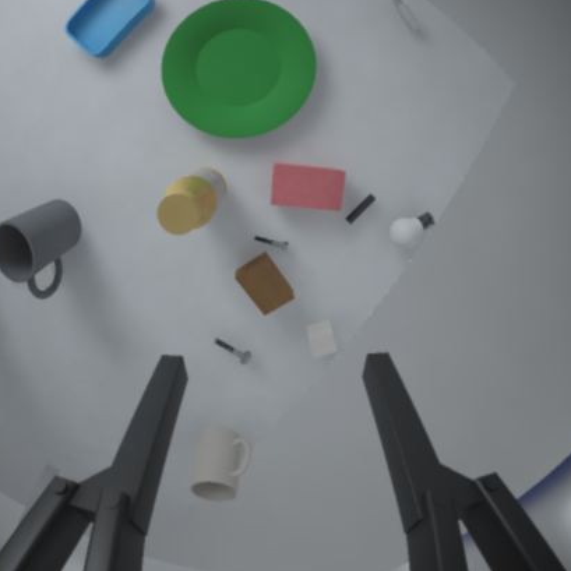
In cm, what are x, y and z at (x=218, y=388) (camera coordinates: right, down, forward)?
(-9.6, 15.0, 43.8)

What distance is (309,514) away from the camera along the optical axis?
6.587 feet

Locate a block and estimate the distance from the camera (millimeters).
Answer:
[307,186], 299 millimeters

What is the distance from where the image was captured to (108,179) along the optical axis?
11.78 inches

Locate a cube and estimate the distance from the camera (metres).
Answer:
[321,338], 0.373 metres

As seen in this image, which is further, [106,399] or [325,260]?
[106,399]

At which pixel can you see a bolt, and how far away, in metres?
(272,242), 0.339 metres

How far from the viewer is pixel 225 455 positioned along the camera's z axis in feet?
1.416

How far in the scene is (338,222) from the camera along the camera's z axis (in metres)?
0.341

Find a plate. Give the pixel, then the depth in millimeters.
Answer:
[238,67], 258 millimeters

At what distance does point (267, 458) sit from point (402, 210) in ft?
5.413

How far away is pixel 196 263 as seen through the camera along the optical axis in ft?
1.152

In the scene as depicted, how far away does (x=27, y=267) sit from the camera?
267 millimetres

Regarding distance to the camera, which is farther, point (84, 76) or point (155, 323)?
point (155, 323)

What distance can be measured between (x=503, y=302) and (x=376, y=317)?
65.4 centimetres

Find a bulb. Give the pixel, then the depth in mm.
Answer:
(409, 229), 317 mm

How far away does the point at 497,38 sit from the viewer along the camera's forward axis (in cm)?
73.9

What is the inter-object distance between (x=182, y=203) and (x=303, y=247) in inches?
6.83

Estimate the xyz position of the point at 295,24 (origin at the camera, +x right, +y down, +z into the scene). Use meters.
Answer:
(0.013, -0.247, 0.232)

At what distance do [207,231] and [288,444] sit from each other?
150.7 centimetres

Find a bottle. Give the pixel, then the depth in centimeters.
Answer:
(186, 205), 20.6 centimeters

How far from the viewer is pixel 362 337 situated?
4.099 ft
